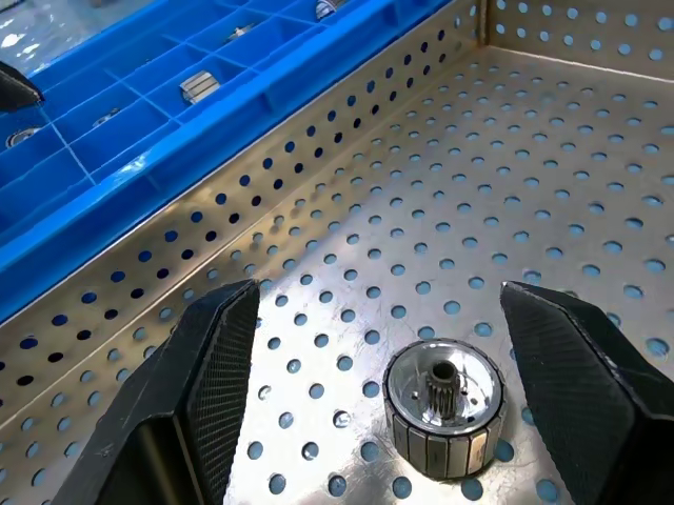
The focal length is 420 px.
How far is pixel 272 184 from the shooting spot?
0.234 m

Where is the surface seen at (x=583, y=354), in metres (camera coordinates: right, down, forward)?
(0.042, 0.017, 0.069)

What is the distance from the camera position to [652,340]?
0.474 ft

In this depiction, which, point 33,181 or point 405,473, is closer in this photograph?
point 405,473

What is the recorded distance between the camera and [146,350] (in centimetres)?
20.1

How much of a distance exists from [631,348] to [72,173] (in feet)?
1.055

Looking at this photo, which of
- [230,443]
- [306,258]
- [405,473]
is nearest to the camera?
[230,443]

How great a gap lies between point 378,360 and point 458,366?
0.154ft

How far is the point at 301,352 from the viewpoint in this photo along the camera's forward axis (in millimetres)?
181

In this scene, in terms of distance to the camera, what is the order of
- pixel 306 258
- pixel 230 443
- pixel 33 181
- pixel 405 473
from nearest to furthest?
pixel 230 443, pixel 405 473, pixel 306 258, pixel 33 181

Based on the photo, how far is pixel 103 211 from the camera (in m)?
0.184

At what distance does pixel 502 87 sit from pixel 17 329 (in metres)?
0.286

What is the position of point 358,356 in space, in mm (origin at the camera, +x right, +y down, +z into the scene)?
(11, 43, 172)

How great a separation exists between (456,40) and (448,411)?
0.249m

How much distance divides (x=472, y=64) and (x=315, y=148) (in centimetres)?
12.7

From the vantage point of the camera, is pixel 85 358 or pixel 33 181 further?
pixel 33 181

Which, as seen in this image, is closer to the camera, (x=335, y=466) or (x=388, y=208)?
(x=335, y=466)

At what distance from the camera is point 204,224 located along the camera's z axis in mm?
219

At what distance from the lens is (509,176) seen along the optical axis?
0.208 metres

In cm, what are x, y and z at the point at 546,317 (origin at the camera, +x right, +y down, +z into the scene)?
(4.2, 1.3, 8.2)

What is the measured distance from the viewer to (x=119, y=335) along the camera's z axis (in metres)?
0.209

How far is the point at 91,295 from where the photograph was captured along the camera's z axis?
7.75 inches

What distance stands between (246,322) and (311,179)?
0.174 m
